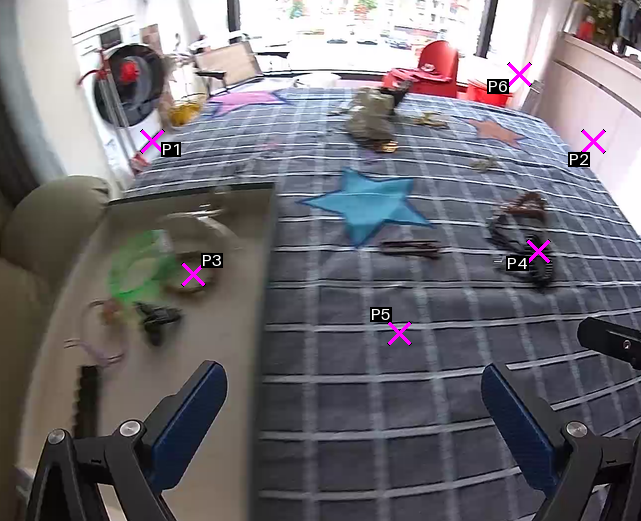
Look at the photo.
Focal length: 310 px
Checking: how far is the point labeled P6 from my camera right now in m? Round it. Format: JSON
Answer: {"result_m": 1.4}
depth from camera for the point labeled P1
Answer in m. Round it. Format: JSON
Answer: {"result_m": 1.7}
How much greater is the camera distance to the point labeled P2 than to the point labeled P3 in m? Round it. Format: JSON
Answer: {"result_m": 0.9}
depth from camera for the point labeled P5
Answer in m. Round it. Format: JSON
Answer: {"result_m": 0.2}
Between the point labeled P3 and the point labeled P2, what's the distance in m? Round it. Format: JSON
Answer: {"result_m": 2.0}
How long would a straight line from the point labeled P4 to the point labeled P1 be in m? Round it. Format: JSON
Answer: {"result_m": 2.1}
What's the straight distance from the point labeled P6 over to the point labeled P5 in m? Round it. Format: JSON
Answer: {"result_m": 2.2}
